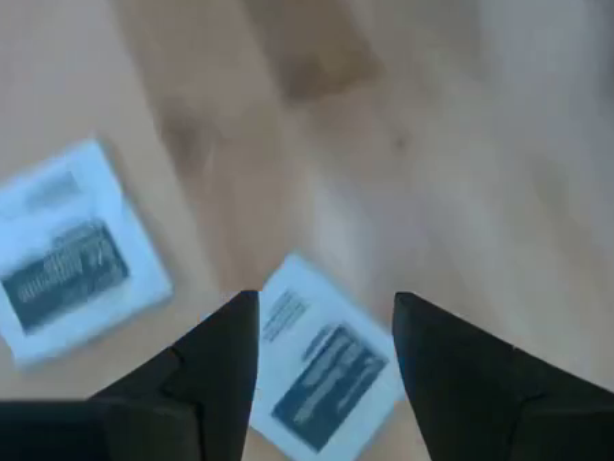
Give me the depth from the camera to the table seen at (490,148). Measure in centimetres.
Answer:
17.0 cm
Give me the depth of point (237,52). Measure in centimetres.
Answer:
15.9 cm
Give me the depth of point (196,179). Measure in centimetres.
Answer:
15.1 cm
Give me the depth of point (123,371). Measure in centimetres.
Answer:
13.9 cm
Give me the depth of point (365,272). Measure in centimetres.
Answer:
15.6 cm
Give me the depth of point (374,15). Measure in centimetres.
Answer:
17.0 cm
